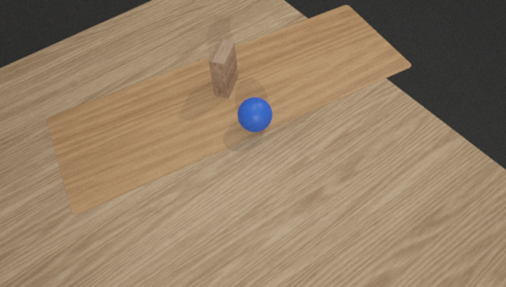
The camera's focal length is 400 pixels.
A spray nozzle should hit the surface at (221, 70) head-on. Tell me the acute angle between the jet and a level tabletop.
0 degrees.
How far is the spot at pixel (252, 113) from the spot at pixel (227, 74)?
93 millimeters.
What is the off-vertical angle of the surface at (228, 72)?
0 degrees.
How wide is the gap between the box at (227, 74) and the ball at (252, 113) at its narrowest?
47 millimeters.
